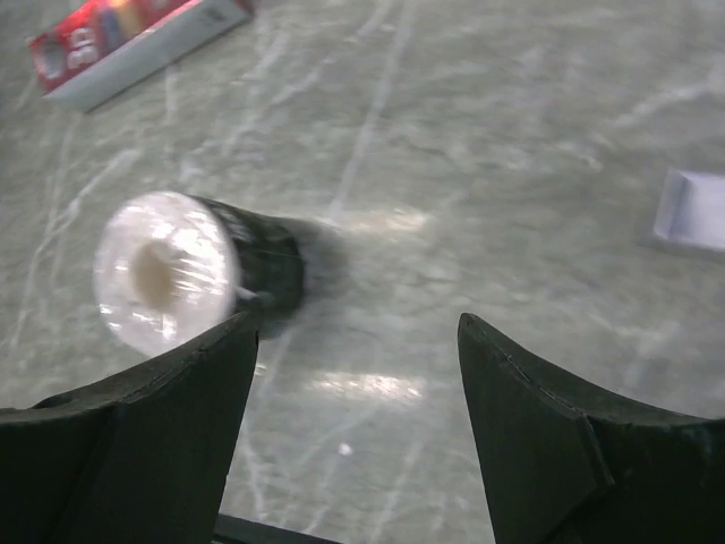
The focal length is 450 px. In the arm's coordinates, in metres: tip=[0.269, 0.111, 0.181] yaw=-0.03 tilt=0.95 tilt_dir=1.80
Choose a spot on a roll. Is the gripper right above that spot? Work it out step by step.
Roll: pixel (188, 272)
Spot straight below the gripper: (449, 304)
Error right in the picture ≈ -0.131 m
Error up in the picture ≈ 0.020 m
Picture right, in the arm's axes = (cos(yaw), sin(yaw)) = (cos(-0.03), sin(-0.03)) = (1.000, -0.030)
Picture up, in the arm's axes = (-sin(yaw), cos(yaw)) = (0.030, 1.000)
Move = error right · picture right + error up · picture up = -0.131 · (1.000, -0.030) + 0.020 · (0.030, 1.000) = (-0.130, 0.024) m
Target = tip + move = (0.269, 0.111) + (-0.130, 0.024) = (0.139, 0.135) m
Distance to move = √((-0.130)² + 0.024²) = 0.132 m
Lined up (within 0.02 m)? 0.132 ≥ 0.02, so no
